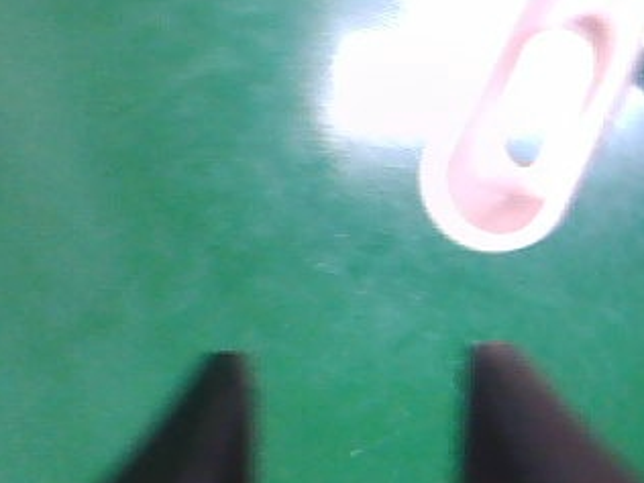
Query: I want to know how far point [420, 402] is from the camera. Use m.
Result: Its depth is about 0.346 m.
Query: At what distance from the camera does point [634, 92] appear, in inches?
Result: Looks like 10.8 in.
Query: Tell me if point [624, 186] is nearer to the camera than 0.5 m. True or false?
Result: true
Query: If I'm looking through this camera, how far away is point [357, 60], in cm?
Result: Somewhere near 31.4 cm.
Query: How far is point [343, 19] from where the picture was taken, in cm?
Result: The depth is 31.2 cm.
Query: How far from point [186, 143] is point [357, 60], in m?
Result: roughly 0.076 m
